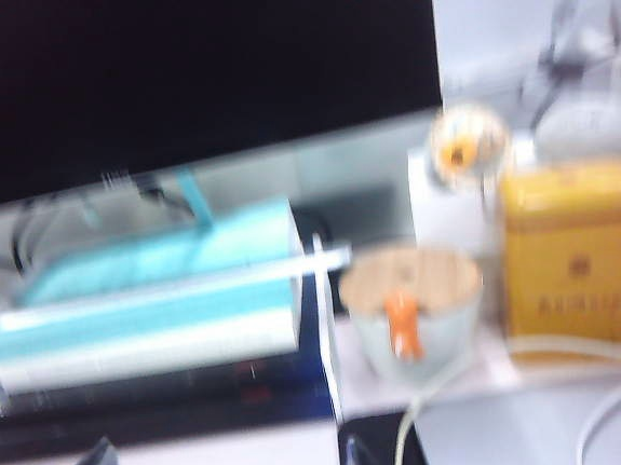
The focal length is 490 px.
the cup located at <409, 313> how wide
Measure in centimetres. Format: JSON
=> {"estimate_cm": 9.3}
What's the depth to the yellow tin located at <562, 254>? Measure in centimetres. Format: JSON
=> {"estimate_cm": 33.2}
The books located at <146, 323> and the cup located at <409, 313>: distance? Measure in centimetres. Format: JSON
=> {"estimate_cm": 20.5}
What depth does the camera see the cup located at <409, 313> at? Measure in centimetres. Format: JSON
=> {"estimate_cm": 32.8}
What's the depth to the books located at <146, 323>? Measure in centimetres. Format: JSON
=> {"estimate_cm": 39.4}
